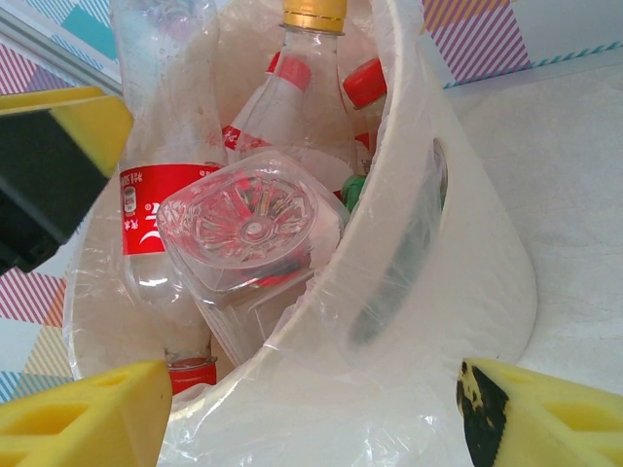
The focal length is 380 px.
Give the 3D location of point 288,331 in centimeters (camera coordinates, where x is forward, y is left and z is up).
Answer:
(12.0, 0.6, -3.0)

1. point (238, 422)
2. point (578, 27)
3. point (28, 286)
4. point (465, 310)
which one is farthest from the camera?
point (28, 286)

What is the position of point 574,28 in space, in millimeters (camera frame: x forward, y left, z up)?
(384, -271, 209)

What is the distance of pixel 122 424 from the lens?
71mm

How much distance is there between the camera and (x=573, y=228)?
1.123ft

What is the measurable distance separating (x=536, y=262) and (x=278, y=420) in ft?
1.011

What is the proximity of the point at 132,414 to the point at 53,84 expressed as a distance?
2.682ft

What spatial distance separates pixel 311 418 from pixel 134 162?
0.468 feet

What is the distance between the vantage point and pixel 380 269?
13.2 cm

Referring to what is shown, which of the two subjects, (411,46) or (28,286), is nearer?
(411,46)

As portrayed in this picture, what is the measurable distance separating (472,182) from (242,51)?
0.616 feet

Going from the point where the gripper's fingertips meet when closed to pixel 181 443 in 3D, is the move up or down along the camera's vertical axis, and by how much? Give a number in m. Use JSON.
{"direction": "down", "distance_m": 0.040}

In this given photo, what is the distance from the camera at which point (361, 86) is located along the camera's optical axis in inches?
9.64

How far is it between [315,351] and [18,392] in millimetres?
782

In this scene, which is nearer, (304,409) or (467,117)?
(304,409)

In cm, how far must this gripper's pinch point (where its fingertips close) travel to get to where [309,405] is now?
6.4

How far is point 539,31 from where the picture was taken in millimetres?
397

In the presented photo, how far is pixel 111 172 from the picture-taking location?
17.5 cm

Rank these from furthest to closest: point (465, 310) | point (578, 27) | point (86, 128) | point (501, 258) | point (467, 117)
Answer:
point (467, 117), point (578, 27), point (501, 258), point (465, 310), point (86, 128)

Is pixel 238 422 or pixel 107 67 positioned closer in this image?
pixel 238 422

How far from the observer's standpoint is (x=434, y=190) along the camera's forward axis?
148mm

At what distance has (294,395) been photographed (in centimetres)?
13.9

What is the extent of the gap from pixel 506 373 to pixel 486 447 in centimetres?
1.6

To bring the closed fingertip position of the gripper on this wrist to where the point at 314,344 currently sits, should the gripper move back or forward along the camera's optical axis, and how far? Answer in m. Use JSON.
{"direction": "forward", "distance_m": 0.035}

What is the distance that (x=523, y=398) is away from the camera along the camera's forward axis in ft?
0.224

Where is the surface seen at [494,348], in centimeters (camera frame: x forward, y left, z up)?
(26.5, -13.1, -8.0)

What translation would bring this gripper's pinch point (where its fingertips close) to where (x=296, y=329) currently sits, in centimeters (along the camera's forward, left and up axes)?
(2.7, 0.5, 0.5)
